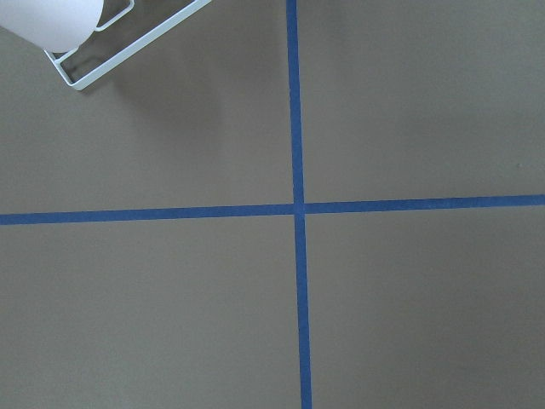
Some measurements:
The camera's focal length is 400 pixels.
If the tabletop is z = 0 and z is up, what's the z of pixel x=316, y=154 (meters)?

0.000 meters.

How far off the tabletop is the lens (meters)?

0.372 meters.

